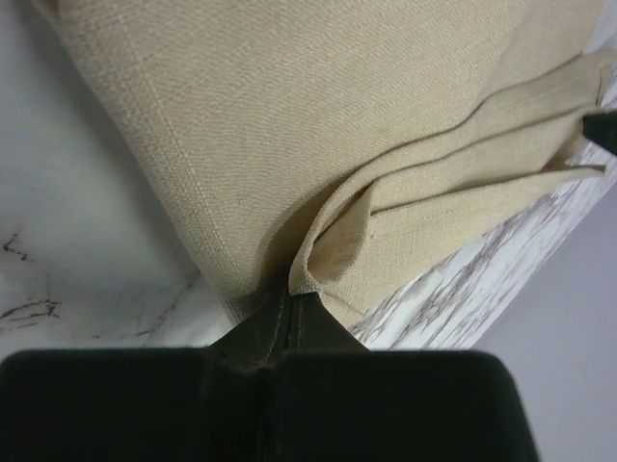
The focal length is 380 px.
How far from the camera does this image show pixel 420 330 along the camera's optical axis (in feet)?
1.120

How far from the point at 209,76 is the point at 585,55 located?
23.0 cm

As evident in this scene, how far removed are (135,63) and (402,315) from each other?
0.254 m

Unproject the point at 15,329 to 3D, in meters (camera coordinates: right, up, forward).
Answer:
(-0.075, -0.025, 0.095)

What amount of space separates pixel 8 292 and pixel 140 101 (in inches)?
2.22

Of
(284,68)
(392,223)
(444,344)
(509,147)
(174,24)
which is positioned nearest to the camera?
(174,24)

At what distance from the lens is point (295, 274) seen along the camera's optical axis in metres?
0.128

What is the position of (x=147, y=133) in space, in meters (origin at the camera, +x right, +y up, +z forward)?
(-0.036, 0.022, 0.083)

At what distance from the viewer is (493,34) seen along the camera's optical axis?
0.481 feet

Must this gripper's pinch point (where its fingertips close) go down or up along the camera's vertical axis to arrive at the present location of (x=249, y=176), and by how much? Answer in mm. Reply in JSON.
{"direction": "up", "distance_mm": 36}

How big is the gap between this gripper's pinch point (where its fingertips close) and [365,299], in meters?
0.044

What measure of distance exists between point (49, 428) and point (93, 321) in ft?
0.297

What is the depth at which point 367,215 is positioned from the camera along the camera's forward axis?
0.467 feet

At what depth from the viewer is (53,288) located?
0.314 ft

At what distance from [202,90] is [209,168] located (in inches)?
0.76

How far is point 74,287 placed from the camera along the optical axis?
99 mm

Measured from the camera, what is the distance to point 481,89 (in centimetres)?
16.1

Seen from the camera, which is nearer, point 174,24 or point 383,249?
point 174,24

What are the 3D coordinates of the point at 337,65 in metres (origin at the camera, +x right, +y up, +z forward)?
(0.008, 0.048, 0.109)

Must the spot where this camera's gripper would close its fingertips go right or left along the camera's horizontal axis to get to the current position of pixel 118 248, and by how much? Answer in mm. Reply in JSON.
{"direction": "left", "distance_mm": 46}

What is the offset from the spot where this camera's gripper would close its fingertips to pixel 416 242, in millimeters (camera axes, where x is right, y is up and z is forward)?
(56, 15, 28)

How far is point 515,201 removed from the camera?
0.707 ft

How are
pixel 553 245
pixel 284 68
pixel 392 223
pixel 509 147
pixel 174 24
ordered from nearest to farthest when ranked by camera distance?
1. pixel 174 24
2. pixel 284 68
3. pixel 392 223
4. pixel 509 147
5. pixel 553 245

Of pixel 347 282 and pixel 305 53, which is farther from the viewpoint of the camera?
pixel 347 282

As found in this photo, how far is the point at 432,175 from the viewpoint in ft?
0.539

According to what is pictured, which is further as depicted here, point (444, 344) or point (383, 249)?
point (444, 344)

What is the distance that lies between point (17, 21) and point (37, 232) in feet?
0.144
